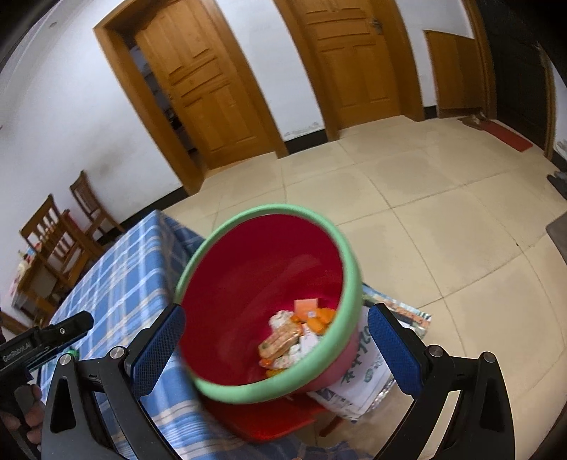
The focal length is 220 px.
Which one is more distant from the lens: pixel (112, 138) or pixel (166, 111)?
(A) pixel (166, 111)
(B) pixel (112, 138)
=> (A)
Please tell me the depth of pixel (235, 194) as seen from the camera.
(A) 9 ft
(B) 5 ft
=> (B)
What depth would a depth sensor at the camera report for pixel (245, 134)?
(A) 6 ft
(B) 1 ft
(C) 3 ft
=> (A)
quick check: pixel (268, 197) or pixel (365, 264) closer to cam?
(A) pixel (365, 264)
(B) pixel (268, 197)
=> (A)
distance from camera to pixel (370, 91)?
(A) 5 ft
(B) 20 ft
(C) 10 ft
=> (A)
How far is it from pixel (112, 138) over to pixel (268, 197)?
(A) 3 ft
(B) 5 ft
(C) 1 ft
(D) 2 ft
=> (B)
